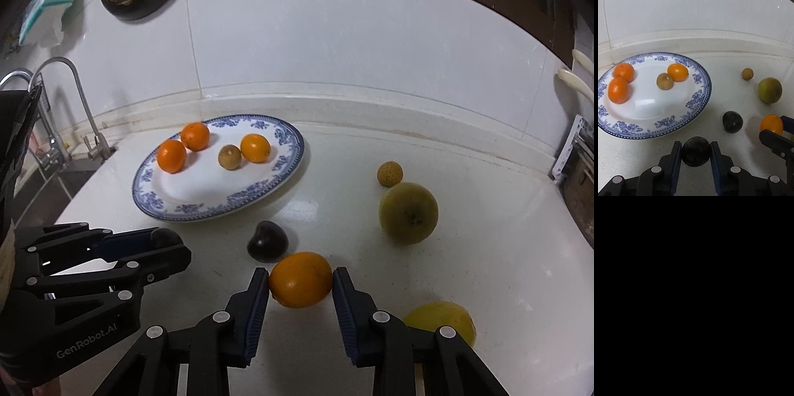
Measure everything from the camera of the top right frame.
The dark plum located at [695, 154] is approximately 2.5 centimetres in width.
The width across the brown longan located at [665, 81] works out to 2.8 centimetres.
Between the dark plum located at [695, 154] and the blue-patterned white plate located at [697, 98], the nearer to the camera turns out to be the dark plum.
